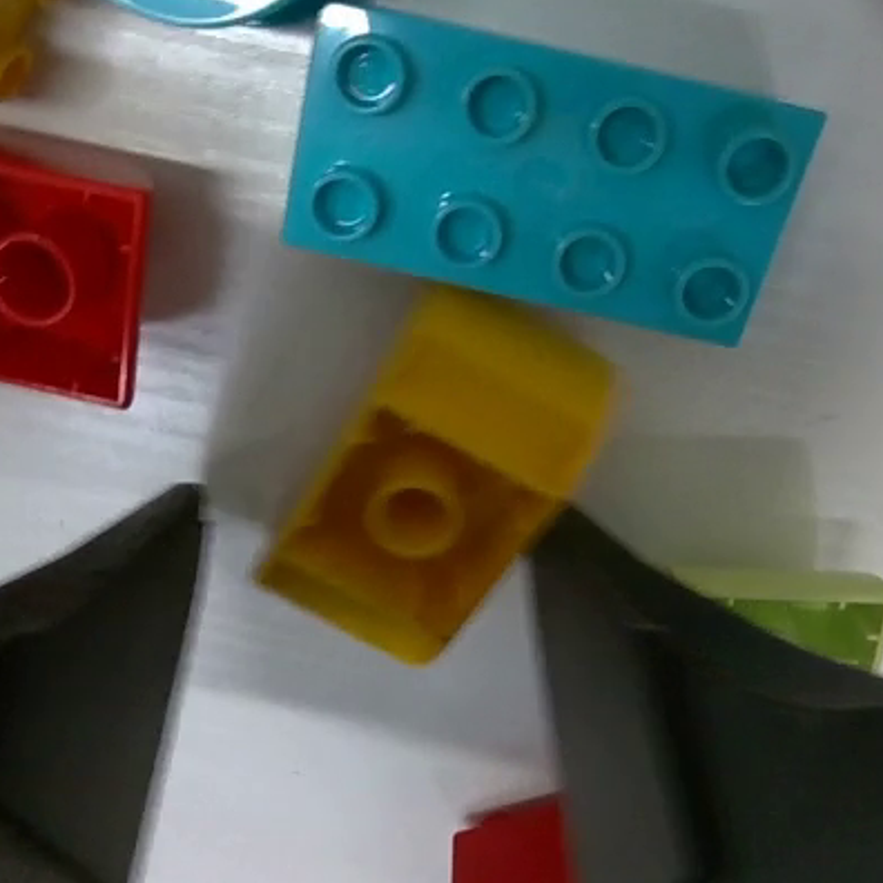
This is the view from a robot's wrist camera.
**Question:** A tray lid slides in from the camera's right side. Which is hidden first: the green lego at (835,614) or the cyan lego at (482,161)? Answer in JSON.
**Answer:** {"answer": "the green lego"}

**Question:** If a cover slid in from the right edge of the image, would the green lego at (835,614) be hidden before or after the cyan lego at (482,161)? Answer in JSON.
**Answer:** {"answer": "before"}

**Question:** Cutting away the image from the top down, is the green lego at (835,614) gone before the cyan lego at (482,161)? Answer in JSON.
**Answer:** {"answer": "no"}

